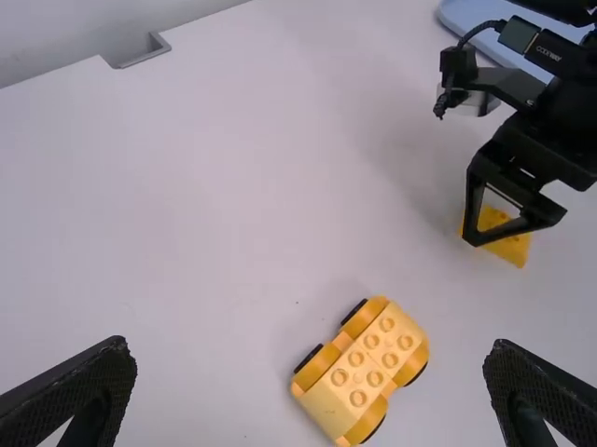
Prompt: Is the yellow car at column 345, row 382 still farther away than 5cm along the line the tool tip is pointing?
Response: Yes.

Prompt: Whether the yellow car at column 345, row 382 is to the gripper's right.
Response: Yes.

